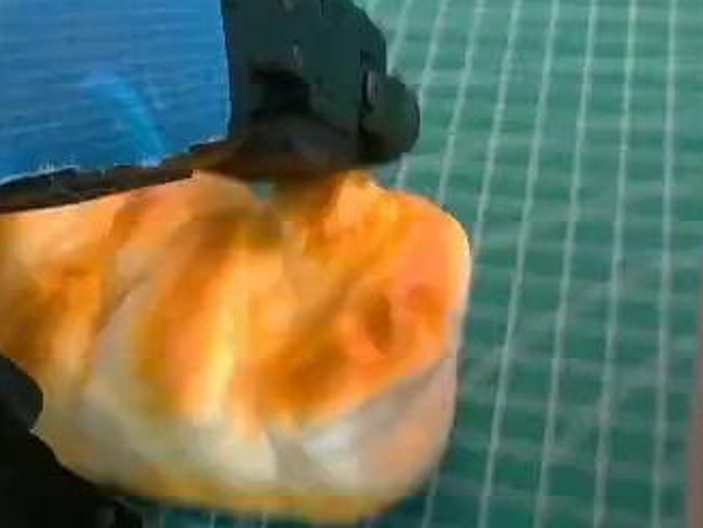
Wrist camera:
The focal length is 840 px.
How far does the camera sit from the surface at (560, 192)? [cm] Answer in JSON.
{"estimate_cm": 18.7}

How far does the camera sit from the surface at (614, 166)? [cm] Answer in JSON.
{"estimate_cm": 19.0}

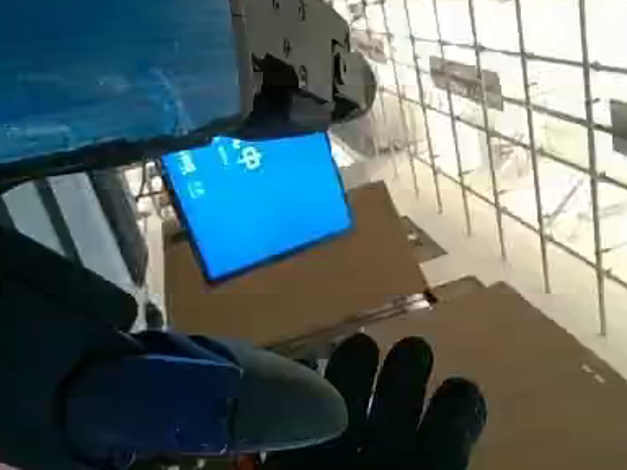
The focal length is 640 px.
How far does the camera sit from the surface at (53, 203)? [cm] Answer in JSON.
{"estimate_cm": 105.7}

How far does the camera sit from the surface at (253, 322)? [cm] Answer in JSON.
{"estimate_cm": 380.9}

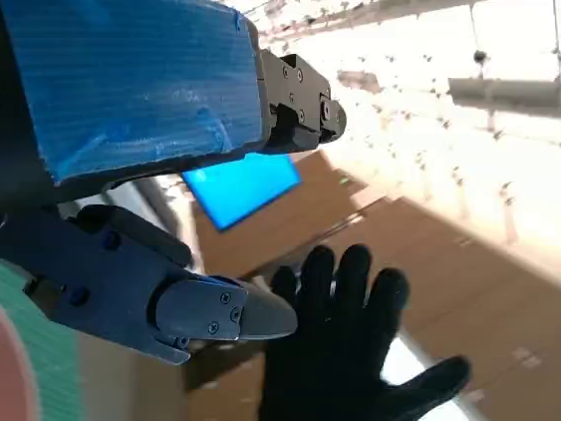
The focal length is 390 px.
How far does the camera sit from the surface at (244, 379)? [cm] Answer in JSON.
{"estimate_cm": 251.5}

How far does the camera sit from the surface at (220, 362)? [cm] Answer in JSON.
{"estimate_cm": 273.9}

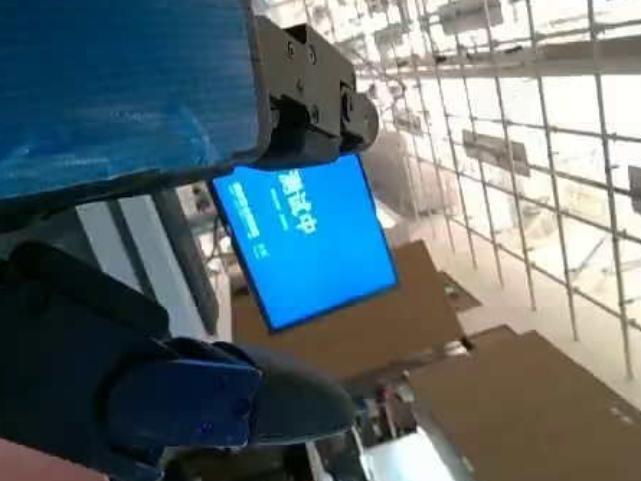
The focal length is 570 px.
How far does the camera sit from the surface at (588, 278)? [cm] Answer in JSON.
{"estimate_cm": 420.3}

How far does the camera sit from the surface at (429, 311)? [cm] Answer in JSON.
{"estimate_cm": 401.4}

